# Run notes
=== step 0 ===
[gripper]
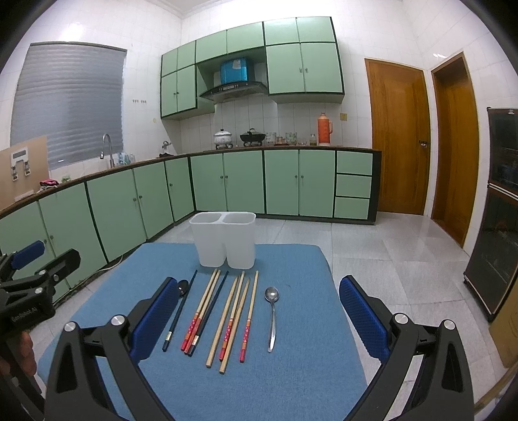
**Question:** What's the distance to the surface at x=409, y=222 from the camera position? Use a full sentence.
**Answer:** The range from the camera to the surface at x=409, y=222 is 1.85 m.

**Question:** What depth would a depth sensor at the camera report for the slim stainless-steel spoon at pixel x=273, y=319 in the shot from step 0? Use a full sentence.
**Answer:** In camera coordinates, the slim stainless-steel spoon at pixel x=273, y=319 in the shot from step 0 has a depth of 0.31 m.

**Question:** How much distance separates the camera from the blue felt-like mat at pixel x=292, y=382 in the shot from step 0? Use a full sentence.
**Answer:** The blue felt-like mat at pixel x=292, y=382 in the shot from step 0 lies at roughly 0.20 m from the camera.

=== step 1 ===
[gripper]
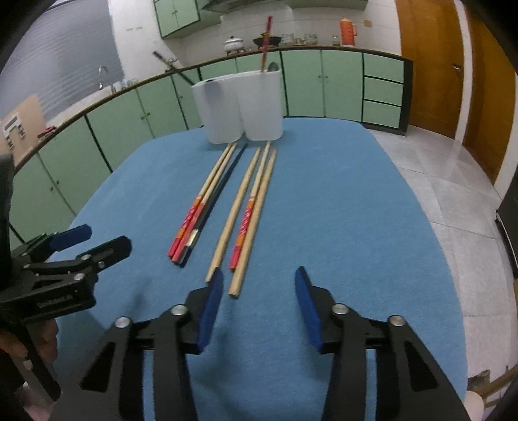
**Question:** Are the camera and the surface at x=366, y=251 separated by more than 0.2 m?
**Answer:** No.

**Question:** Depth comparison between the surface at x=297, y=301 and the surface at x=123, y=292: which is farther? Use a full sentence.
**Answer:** Between the surface at x=297, y=301 and the surface at x=123, y=292, the greater distance from the camera belongs to the surface at x=123, y=292.

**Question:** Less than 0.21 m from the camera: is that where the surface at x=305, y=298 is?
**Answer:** Yes.

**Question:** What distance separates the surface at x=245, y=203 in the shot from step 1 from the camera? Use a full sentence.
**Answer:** The distance between the camera and the surface at x=245, y=203 in the shot from step 1 comes out to 0.21 m.

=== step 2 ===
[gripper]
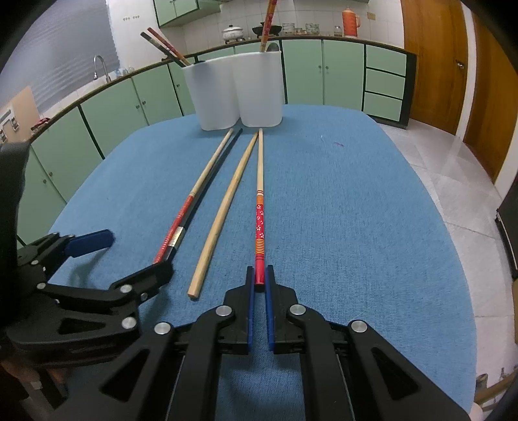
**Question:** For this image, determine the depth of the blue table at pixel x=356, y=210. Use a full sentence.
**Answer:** In camera coordinates, the blue table at pixel x=356, y=210 has a depth of 0.15 m.

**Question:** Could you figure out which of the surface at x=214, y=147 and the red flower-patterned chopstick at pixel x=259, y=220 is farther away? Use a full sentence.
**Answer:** Comparing how far the surface at x=214, y=147 and the red flower-patterned chopstick at pixel x=259, y=220 are from the camera, the farther is the surface at x=214, y=147.

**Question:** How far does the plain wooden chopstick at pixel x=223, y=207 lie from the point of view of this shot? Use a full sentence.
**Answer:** By my estimate, the plain wooden chopstick at pixel x=223, y=207 is 0.17 m from the camera.

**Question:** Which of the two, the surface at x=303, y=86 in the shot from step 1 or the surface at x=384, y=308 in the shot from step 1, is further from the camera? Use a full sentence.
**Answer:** Of the surface at x=303, y=86 in the shot from step 1 and the surface at x=384, y=308 in the shot from step 1, the one with the larger depth is the surface at x=303, y=86 in the shot from step 1.

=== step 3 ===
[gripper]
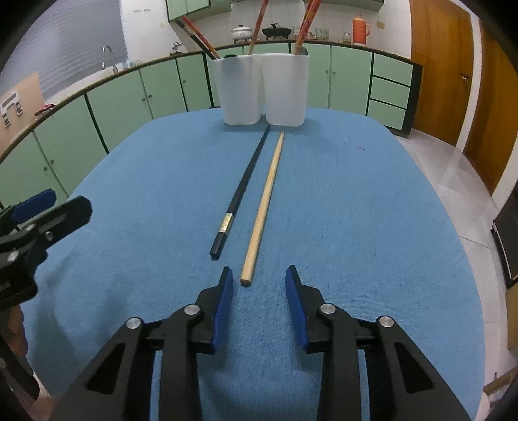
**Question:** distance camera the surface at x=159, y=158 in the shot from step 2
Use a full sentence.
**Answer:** The picture puts the surface at x=159, y=158 in the shot from step 2 at a depth of 0.27 m.

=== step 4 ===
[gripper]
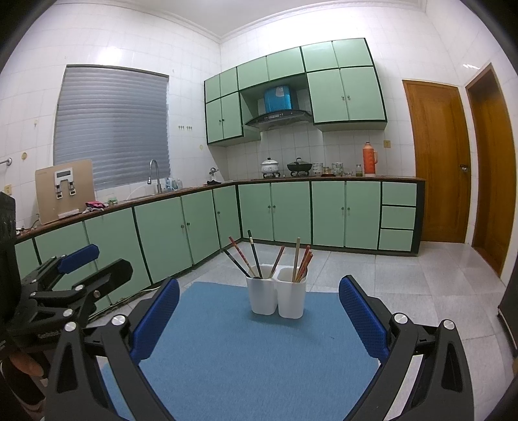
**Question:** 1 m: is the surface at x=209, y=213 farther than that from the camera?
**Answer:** Yes.

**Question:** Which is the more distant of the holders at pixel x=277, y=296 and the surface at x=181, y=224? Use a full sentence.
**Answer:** Checking the holders at pixel x=277, y=296 against the surface at x=181, y=224, the farther from the camera turns out to be the surface at x=181, y=224.

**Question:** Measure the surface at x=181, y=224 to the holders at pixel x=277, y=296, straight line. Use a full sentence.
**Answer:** Taking depth into account, the surface at x=181, y=224 and the holders at pixel x=277, y=296 are 1.47 m apart.

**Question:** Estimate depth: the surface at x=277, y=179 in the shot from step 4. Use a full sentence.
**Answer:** The surface at x=277, y=179 in the shot from step 4 appears at a camera distance of 2.15 m.

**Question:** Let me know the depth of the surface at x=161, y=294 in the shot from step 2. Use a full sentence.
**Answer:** The estimated depth of the surface at x=161, y=294 in the shot from step 2 from the camera is 0.12 m.

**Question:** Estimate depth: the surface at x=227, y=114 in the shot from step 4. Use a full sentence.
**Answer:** The surface at x=227, y=114 in the shot from step 4 is at a depth of 2.35 m.

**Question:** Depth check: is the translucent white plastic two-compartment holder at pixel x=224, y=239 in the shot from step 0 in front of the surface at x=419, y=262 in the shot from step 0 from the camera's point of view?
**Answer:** Yes.

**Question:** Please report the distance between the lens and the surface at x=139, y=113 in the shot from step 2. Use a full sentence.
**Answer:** By my estimate, the surface at x=139, y=113 in the shot from step 2 is 1.21 m from the camera.

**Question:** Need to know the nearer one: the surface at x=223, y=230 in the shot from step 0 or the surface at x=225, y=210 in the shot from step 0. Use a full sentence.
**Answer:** Of the surface at x=223, y=230 in the shot from step 0 and the surface at x=225, y=210 in the shot from step 0, the lower depth value goes to the surface at x=223, y=230 in the shot from step 0.

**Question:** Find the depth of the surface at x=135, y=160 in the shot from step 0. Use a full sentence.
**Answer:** The range from the camera to the surface at x=135, y=160 in the shot from step 0 is 1.96 m.

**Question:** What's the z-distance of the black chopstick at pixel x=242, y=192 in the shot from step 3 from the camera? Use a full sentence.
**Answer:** Seen from the camera, the black chopstick at pixel x=242, y=192 in the shot from step 3 lies at a depth of 0.19 m.

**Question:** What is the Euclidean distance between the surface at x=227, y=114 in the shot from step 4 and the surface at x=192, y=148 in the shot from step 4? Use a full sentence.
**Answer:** Measured in 3D, the distance from the surface at x=227, y=114 in the shot from step 4 to the surface at x=192, y=148 in the shot from step 4 is 0.64 m.

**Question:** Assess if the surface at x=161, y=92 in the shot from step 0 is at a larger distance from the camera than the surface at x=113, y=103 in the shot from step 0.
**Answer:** Yes.

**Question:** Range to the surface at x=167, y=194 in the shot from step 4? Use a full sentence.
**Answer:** The surface at x=167, y=194 in the shot from step 4 lies at roughly 1.59 m from the camera.

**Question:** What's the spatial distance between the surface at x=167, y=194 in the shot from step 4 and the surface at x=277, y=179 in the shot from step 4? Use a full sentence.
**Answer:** The Euclidean distance from the surface at x=167, y=194 in the shot from step 4 to the surface at x=277, y=179 in the shot from step 4 measures 1.16 m.

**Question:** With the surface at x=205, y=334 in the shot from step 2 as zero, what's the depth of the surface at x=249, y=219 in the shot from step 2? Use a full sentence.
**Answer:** Relative to the surface at x=205, y=334 in the shot from step 2, the surface at x=249, y=219 in the shot from step 2 is further back by 0.10 m.

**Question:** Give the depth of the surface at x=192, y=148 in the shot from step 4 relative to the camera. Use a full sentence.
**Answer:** The estimated depth of the surface at x=192, y=148 in the shot from step 4 from the camera is 2.43 m.

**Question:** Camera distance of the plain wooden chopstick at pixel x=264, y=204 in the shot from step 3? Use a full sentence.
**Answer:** The plain wooden chopstick at pixel x=264, y=204 in the shot from step 3 is at a depth of 0.17 m.

